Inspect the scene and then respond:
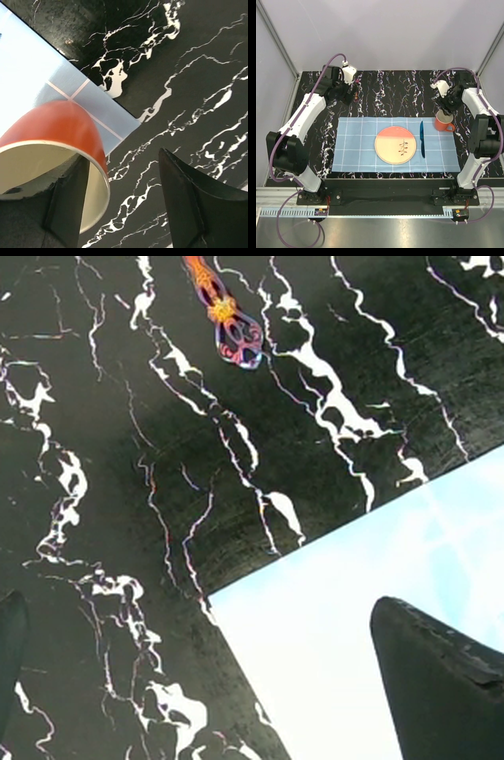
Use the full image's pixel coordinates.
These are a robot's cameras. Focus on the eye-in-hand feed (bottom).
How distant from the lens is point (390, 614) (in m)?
0.142

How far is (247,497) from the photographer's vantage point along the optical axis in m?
0.339

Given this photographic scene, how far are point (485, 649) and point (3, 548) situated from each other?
0.320 m

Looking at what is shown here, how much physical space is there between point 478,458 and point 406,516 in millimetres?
45

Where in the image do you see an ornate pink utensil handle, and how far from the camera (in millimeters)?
[209, 286], 332 millimeters

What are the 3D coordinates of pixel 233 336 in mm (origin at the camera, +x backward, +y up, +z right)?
(-333, 92, -10)

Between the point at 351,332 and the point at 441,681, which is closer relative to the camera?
the point at 441,681

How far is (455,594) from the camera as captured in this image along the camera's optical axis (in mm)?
321

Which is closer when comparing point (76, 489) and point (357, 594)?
point (357, 594)

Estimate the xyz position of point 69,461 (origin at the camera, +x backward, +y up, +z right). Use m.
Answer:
(-0.356, 0.027, -0.107)

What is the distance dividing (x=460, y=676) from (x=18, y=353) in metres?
0.331

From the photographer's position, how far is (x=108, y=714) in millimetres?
359

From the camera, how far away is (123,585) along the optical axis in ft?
1.160

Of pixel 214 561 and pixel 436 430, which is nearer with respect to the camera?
pixel 436 430

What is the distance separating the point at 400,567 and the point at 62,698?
213 mm

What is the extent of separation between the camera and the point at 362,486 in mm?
328

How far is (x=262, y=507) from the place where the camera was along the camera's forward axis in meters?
0.338

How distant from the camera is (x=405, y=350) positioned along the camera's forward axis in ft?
1.057
